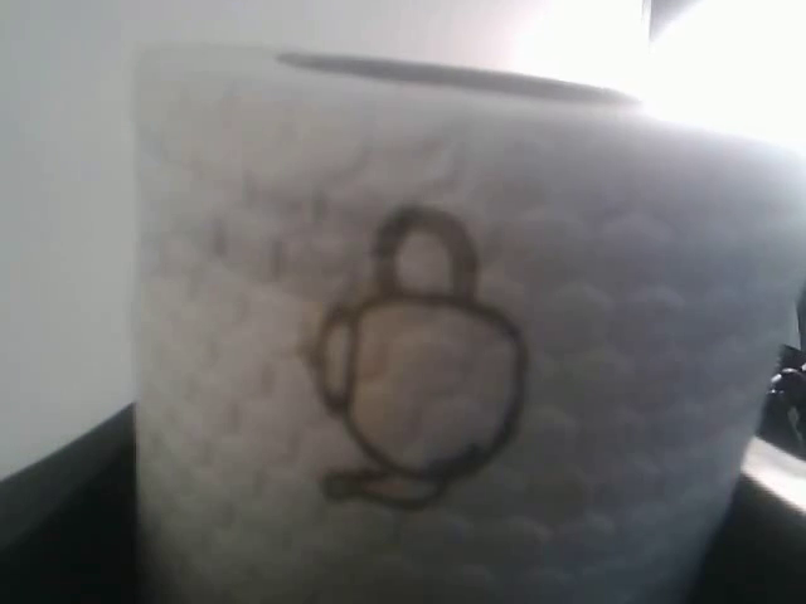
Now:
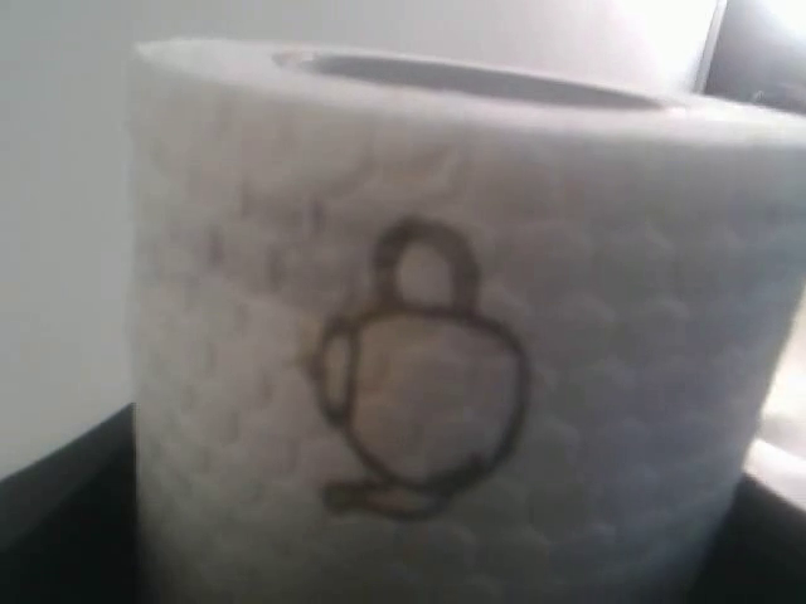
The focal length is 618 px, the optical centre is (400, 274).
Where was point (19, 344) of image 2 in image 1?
out of view
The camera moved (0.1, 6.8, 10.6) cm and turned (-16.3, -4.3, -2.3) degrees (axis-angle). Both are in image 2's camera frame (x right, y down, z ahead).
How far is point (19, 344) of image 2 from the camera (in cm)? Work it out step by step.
Same point in image 1: out of view, so can't triangulate
Estimated depth ≈ 43.2 cm
